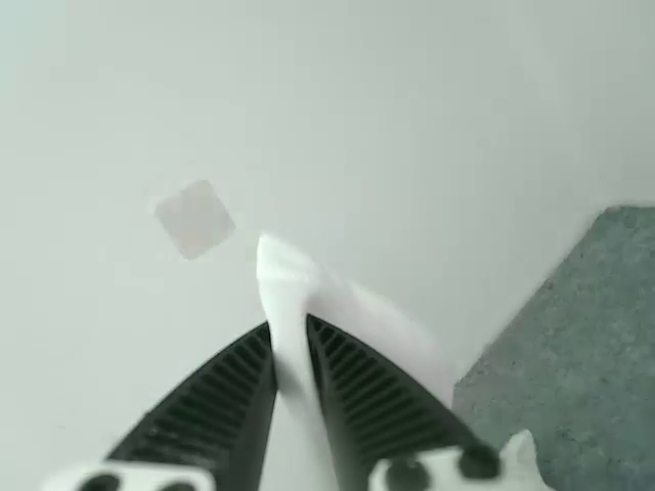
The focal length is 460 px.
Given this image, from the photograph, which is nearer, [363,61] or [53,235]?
[53,235]

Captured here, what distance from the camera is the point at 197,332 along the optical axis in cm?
51.3

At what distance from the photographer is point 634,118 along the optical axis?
0.614m

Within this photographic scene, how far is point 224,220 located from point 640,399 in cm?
45.7

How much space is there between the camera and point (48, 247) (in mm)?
447

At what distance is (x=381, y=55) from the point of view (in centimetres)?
55.9

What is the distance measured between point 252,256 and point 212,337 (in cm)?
10.1

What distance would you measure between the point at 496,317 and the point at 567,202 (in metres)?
0.204

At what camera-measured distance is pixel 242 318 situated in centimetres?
53.2

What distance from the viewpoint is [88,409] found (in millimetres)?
485

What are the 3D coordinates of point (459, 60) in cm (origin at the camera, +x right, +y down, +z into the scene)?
(17.3, -23.9, 59.9)

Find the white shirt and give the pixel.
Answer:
(292,281)

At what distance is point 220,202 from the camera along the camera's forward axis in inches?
19.89

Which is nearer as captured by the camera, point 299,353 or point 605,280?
point 299,353

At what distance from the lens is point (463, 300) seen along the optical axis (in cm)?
64.1

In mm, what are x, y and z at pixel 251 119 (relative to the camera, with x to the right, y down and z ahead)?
(-82, -141, 514)

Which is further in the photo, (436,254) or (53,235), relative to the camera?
(436,254)

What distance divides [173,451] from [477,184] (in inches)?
23.58
